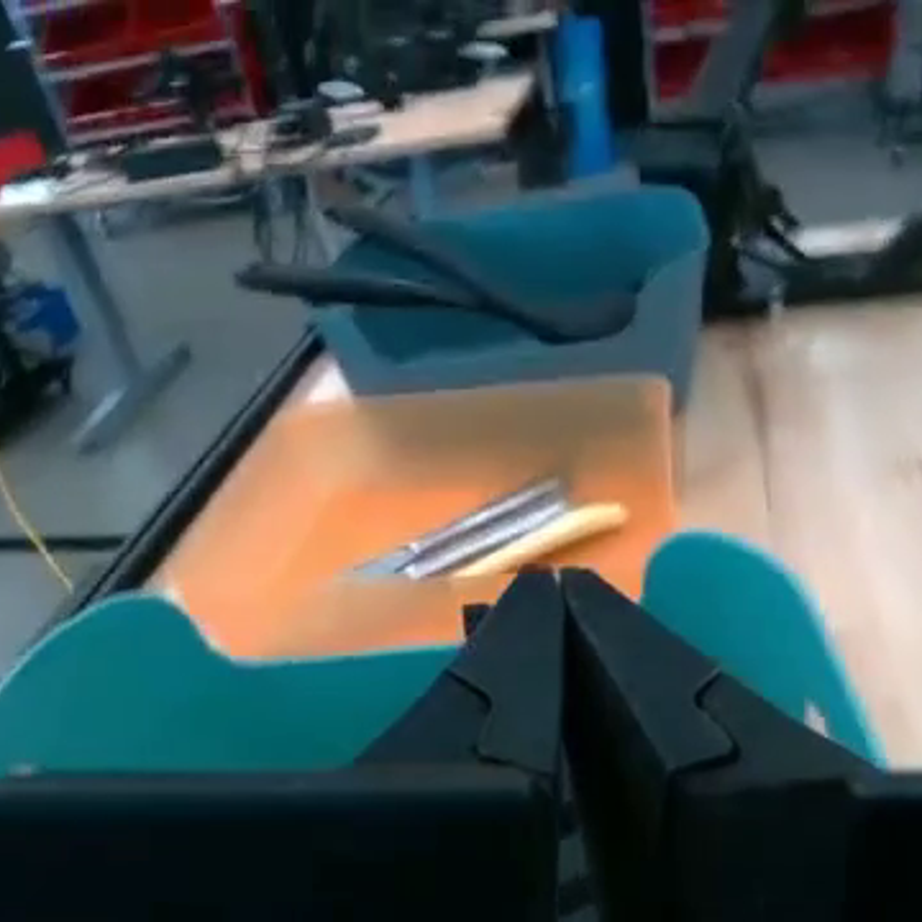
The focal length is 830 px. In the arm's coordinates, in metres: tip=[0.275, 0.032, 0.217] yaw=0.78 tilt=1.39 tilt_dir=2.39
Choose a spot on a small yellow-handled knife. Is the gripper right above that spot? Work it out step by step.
Small yellow-handled knife: pixel (592, 521)
Spot straight below the gripper: below the image
Error right in the image ≈ 0.012 m
Error up in the image ≈ 0.320 m
Image right, in the arm's axes = (cos(yaw), sin(yaw)) = (cos(0.78), sin(0.78)) = (0.711, 0.703)
Image up, in the arm's axes = (-sin(yaw), cos(yaw)) = (-0.703, 0.711)
Move = error right × image right + error up × image up = 0.012 × (0.711, 0.703) + 0.320 × (-0.703, 0.711) = (-0.216, 0.236) m
New position = tip + move = (0.275, 0.032) + (-0.216, 0.236) = (0.059, 0.268) m
Distance to move = √((-0.216)² + 0.236²) = 0.320 m
Lined up (within 0.02 m)? 0.320 ≥ 0.02, so no
